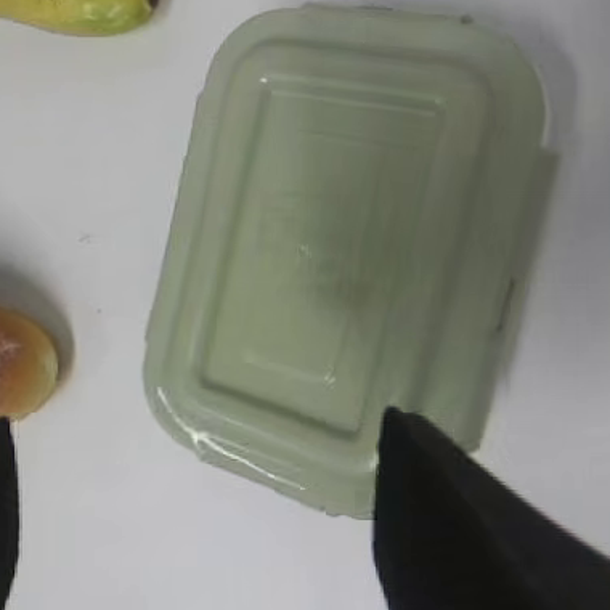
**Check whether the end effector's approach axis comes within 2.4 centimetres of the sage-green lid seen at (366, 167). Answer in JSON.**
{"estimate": false}

